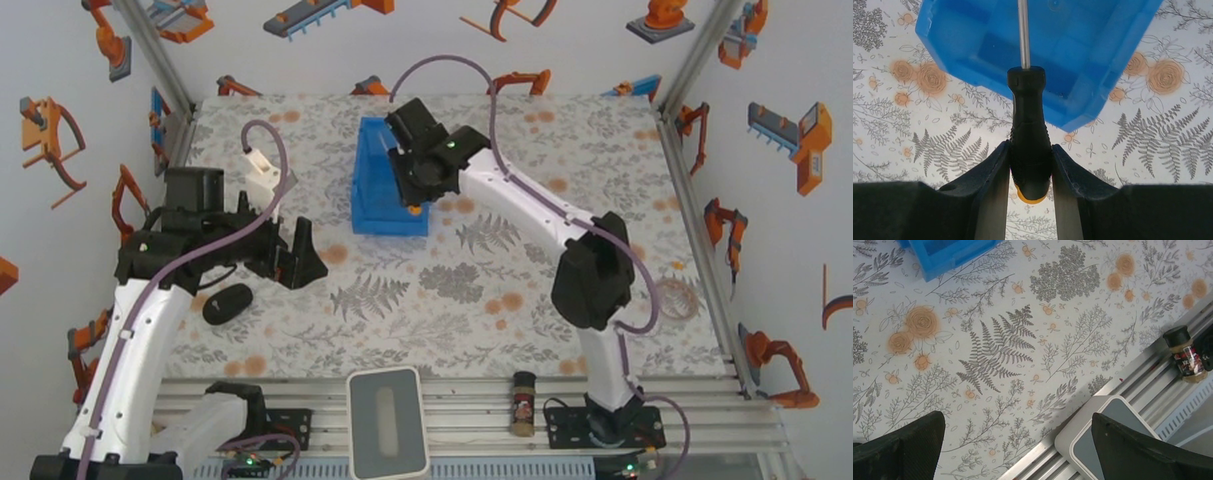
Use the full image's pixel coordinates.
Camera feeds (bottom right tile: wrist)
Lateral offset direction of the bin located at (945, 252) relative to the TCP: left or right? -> left
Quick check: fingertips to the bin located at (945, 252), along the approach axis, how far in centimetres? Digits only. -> 23.0
